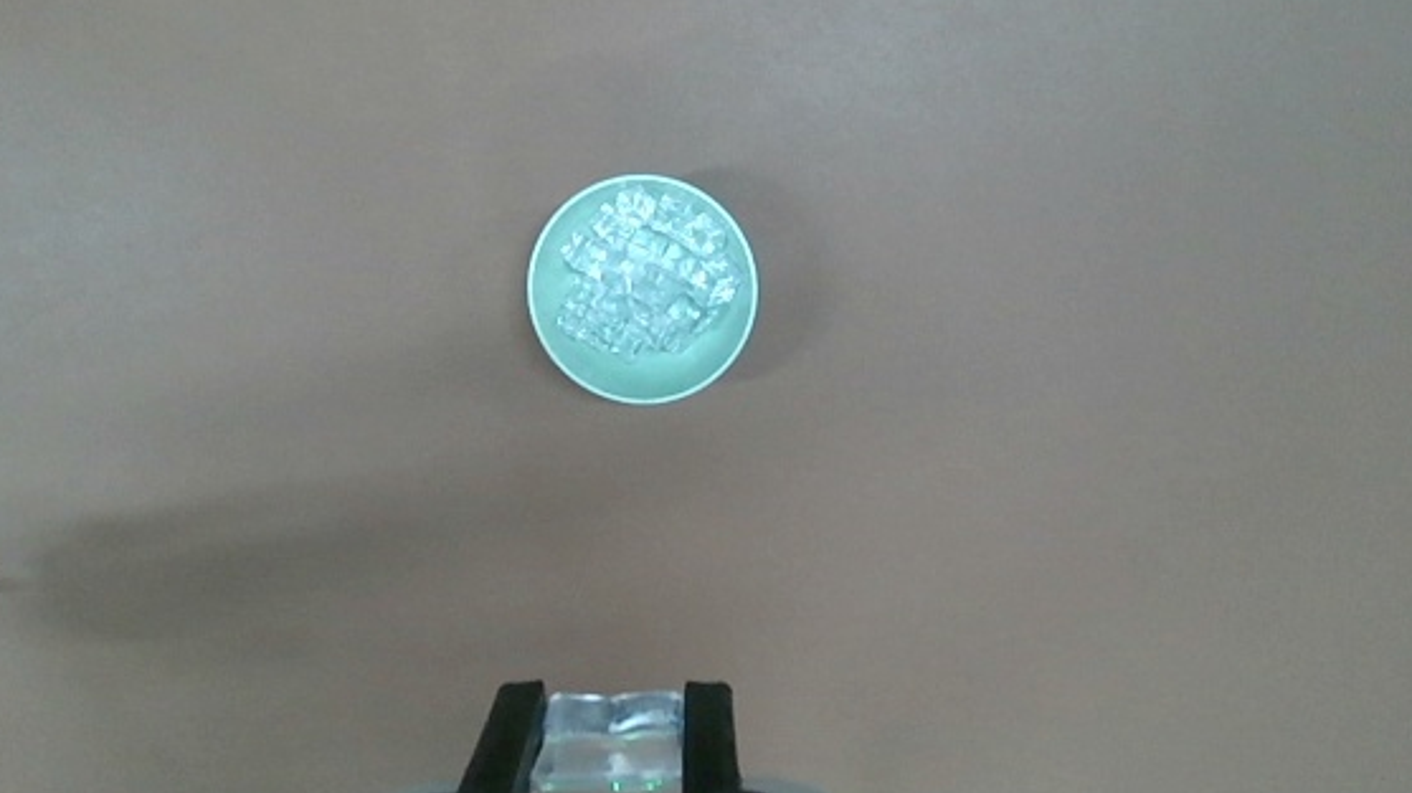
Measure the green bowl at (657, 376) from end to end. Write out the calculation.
Real span ≈ 13.7 cm
Endpoints: (642, 176), (642, 404)
Span in pixels = 404 - 176 = 228 px
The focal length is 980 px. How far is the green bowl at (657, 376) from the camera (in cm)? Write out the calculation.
Distance from the camera = focal length · real span / span in pixels = 980 · 13.7 / 228 = 58.9 cm
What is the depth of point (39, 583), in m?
0.700
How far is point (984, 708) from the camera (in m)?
0.674
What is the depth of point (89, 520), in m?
0.687
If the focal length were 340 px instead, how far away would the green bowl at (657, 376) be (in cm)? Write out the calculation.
Distance from the camera = focal length · real span / span in pixels = 340 · 13.7 / 228 = 20.4 cm
